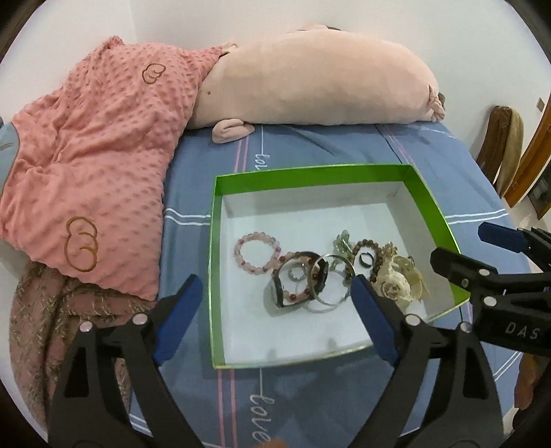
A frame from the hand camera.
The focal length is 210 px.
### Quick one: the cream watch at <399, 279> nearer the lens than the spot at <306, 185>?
Yep.

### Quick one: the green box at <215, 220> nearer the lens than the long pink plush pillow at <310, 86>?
Yep.

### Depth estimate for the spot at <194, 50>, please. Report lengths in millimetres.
Around 349mm.

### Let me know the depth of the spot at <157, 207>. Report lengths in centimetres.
Around 27.0cm.

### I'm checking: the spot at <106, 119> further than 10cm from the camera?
Yep.

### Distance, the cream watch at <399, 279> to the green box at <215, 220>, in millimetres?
Around 211mm.

